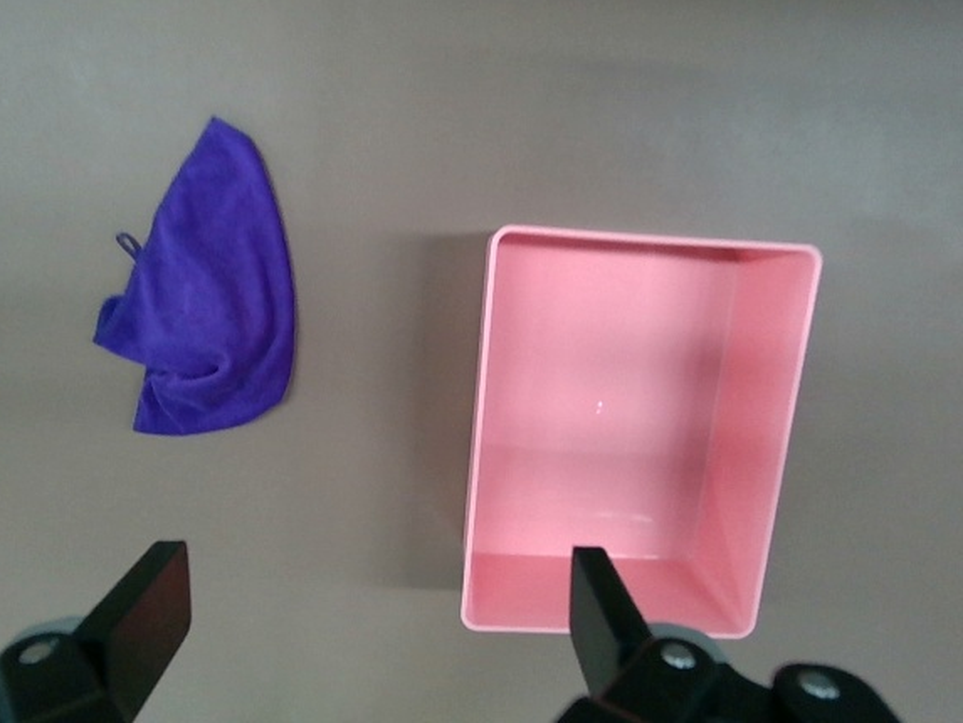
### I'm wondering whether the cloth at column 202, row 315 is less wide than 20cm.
yes

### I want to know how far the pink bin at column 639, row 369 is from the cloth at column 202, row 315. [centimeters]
Roughly 38.0cm in a straight line.

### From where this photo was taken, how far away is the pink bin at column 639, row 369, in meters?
Estimated at 0.577m.

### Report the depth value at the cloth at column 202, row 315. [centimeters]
The camera is 54.2cm from the cloth at column 202, row 315.

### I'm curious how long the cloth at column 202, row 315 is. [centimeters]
around 23.3cm

